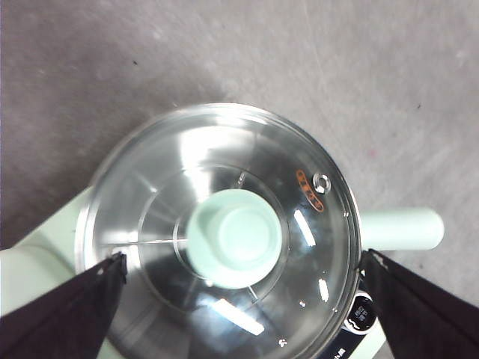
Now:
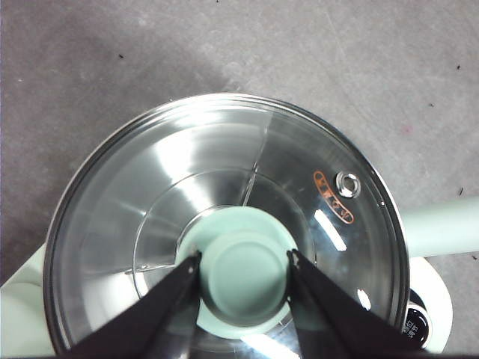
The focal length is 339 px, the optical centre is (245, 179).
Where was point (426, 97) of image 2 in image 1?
[390, 128]
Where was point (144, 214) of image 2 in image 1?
[155, 191]
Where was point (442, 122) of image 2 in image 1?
[402, 150]
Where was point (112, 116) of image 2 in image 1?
[121, 113]
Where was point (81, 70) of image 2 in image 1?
[98, 70]
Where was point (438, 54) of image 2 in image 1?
[403, 93]
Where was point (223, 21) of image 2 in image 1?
[226, 44]
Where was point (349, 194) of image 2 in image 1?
[322, 190]
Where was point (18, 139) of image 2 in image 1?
[33, 123]
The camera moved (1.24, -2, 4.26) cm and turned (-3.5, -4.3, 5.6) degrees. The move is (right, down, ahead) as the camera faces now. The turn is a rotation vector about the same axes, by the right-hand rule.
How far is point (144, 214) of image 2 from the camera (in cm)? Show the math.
Same point in image 1: (155, 191)
Lens distortion: small
Corrected for the turn = (155, 191) rotated by (3.5, 4.3, -5.6) degrees = (182, 178)
Disparity in x = 182 - 144 = 38 px
Pixels from centre = 182 - 245 = -63 px
Depth = (focal length × move right - pixels from centre × move ahead) / disparity = (339 × 1.24 - (-63) × 4.26) / 38 = (420.36 - (-268.38)) / 38 = 688.74 / 38 = 18.1 cm
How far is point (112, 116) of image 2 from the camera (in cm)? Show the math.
Same point in image 1: (121, 113)
Lens distortion: small
Corrected for the turn = (121, 113) rotated by (3.5, 4.3, -5.6) degrees = (141, 104)
Disparity in x = 141 - 112 = 29 px
Pixels from centre = 141 - 245 = -104 px
Depth = (focal length × move right - pixels from centre × move ahead) / disparity = (339 × 1.24 - (-104) × 4.26) / 29 = (420.36 - (-443.04)) / 29 = 863.4 / 29 = 29.8 cm
